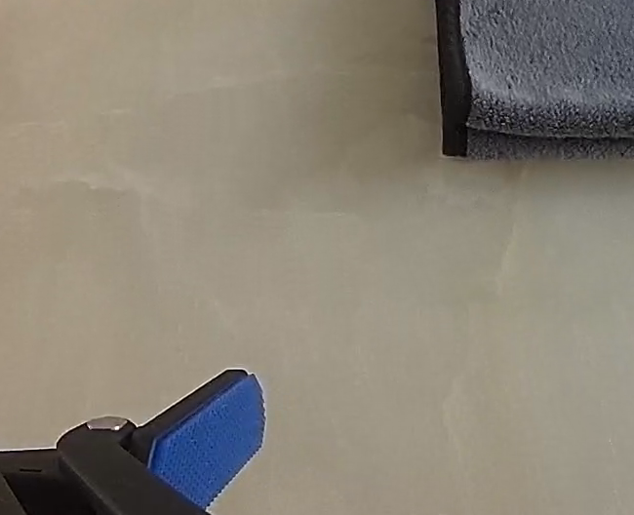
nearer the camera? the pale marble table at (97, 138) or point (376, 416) Point (376, 416), I think.
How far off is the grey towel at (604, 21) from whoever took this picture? That's 285 mm.
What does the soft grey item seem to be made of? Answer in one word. Fabric
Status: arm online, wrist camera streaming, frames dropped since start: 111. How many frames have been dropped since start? 111 frames
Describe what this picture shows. A black gripper finger with a blue textured pad reaches in at the lower left over a pale, faintly veined surface, with a fluffy grey item with dark edging in the top right corner.
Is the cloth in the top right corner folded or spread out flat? It is folded, with layers stacked on top of each other.
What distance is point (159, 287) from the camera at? Maybe 266 mm.
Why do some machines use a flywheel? A flywheel stores rotational energy and helps keep the machine's speed steady.
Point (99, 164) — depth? Maybe 307 mm.
